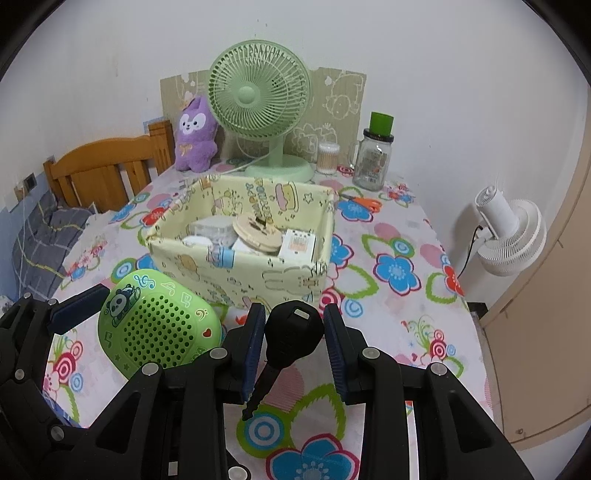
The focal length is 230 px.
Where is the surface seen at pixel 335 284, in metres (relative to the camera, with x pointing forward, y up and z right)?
(0.304, -0.042, 0.057)

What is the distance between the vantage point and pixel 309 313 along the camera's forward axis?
12.0 cm

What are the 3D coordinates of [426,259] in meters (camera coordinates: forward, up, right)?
(0.349, -0.011, 0.232)

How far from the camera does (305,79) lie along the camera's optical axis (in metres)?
0.311

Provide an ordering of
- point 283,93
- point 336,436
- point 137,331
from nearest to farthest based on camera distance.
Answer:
point 137,331 < point 336,436 < point 283,93

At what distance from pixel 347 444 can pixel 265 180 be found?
337 mm

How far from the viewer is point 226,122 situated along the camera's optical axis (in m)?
0.397

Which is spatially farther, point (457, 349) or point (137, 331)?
point (457, 349)

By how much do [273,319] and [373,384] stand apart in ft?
0.217

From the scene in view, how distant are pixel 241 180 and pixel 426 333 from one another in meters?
0.331

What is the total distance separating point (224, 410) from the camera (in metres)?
0.179

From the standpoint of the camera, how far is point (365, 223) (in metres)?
0.410

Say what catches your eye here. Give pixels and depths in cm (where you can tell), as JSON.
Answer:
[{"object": "cotton swab jar", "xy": [328, 156], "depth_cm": 53.1}, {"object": "glass mug jar", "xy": [373, 158]}, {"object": "basket", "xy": [240, 269], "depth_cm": 20.5}, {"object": "white fan", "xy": [510, 236]}, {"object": "purple plush", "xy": [194, 136], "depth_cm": 50.0}, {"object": "black key", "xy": [288, 340], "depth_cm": 11.3}]

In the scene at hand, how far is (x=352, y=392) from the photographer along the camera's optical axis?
0.064 metres

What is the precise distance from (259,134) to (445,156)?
0.556 m

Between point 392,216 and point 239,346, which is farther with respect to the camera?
point 392,216

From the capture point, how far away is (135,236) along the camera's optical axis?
359 millimetres

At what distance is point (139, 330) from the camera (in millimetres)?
111
